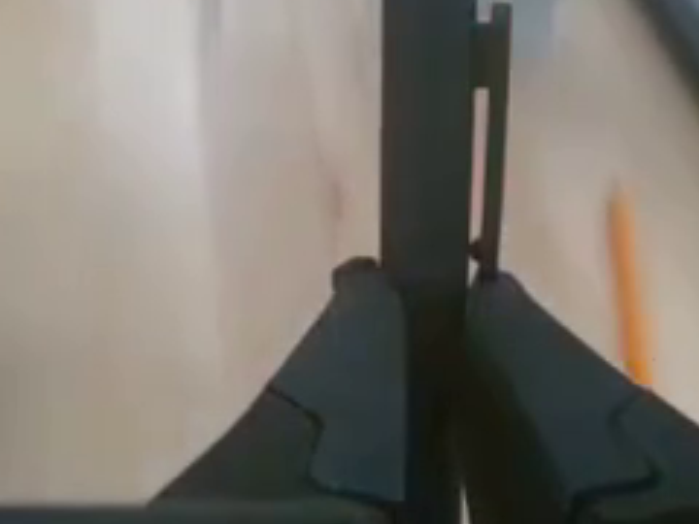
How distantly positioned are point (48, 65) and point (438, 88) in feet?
1.14

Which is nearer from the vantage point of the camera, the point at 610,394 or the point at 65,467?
the point at 610,394

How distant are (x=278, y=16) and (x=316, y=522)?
0.43 metres

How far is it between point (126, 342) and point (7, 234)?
6.4cm

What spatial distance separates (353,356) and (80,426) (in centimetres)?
23.4

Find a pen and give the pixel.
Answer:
[426, 56]

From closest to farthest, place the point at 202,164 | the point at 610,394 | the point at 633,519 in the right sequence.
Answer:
the point at 633,519 < the point at 610,394 < the point at 202,164

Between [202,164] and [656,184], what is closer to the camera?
[202,164]

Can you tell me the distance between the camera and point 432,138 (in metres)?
0.09

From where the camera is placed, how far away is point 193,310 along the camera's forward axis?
1.099 feet

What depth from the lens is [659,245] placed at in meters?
0.39

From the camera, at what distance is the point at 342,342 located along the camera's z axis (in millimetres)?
89

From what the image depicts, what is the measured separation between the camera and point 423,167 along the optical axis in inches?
3.63

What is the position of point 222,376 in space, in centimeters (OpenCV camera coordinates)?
(-4.3, 3.8, 32.0)

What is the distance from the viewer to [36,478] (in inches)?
11.24

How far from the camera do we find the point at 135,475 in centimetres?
29.2

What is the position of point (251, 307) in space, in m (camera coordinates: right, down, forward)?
(-0.035, 0.016, 0.339)

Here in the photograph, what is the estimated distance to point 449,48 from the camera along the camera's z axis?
0.294 feet
